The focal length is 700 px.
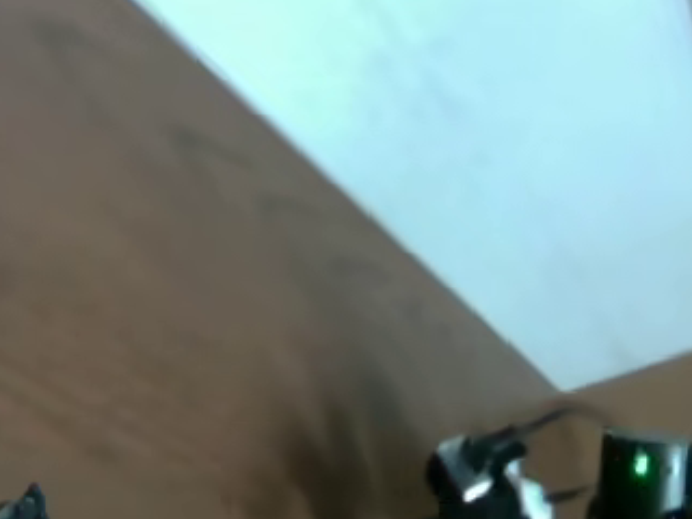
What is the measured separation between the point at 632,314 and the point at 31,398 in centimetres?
89.5

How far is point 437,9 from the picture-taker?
570 mm

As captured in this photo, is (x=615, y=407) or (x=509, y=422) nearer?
(x=509, y=422)

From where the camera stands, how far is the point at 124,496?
355 millimetres

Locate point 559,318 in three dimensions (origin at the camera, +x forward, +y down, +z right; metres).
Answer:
(1.016, 0.087, 0.313)

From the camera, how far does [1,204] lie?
1.189 ft

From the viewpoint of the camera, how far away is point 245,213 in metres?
0.559

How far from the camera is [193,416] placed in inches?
16.55

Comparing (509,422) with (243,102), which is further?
(509,422)

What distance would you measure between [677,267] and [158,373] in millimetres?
760

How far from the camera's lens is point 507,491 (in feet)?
1.337

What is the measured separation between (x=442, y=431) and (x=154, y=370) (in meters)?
0.396

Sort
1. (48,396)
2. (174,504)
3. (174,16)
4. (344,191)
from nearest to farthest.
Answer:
(48,396) → (174,504) → (174,16) → (344,191)

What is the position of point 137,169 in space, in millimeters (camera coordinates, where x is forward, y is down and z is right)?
(466, -58, -135)

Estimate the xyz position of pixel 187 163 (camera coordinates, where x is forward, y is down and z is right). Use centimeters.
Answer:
(51.7, -6.9, -11.4)

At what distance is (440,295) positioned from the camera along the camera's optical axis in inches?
34.38

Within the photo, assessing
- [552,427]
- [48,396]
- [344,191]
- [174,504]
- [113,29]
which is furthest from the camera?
[552,427]

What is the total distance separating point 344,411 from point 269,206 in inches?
7.15

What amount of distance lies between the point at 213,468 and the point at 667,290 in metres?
0.778

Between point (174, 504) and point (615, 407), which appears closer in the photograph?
point (174, 504)

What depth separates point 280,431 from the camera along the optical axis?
0.489 m

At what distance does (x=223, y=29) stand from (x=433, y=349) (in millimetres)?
412

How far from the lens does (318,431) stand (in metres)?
0.529
